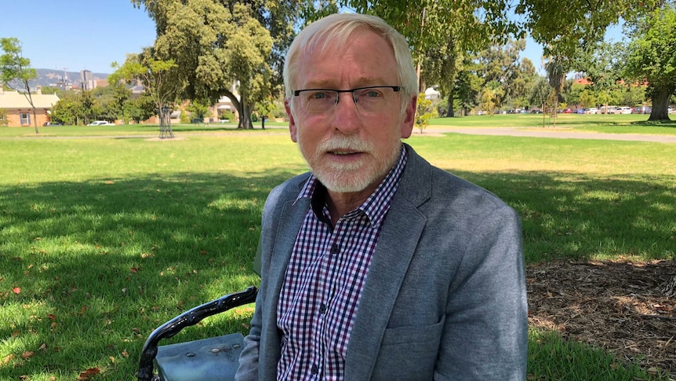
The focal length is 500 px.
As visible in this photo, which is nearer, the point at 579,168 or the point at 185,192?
the point at 185,192

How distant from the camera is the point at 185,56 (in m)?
35.8

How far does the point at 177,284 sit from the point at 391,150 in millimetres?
3105

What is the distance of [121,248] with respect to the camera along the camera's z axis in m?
5.14

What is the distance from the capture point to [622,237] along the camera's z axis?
5309 mm

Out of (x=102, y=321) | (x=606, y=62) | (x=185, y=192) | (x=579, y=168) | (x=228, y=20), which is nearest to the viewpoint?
(x=102, y=321)

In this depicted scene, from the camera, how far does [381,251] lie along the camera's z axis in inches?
57.4

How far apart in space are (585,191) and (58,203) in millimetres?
8675

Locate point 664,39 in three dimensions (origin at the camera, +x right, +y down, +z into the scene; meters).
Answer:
(21.38, -9.86, 32.62)

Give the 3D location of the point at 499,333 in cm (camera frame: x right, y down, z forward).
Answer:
(42, 38, 131)

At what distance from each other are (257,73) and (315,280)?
3617 centimetres

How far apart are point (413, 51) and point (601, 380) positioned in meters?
3.82

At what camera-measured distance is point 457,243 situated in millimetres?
1370

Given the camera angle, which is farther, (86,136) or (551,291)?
(86,136)

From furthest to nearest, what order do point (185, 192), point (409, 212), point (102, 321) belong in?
point (185, 192)
point (102, 321)
point (409, 212)

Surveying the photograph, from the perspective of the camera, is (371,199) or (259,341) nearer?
(371,199)

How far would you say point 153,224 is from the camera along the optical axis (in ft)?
20.3

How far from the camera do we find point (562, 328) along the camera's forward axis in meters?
3.22

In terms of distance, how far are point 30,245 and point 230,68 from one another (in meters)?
31.4

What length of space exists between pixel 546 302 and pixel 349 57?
281 cm

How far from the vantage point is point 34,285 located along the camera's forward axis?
416 centimetres

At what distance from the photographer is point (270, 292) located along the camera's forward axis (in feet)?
5.78

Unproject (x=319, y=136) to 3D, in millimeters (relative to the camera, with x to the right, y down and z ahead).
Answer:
(-63, -185, 1701)
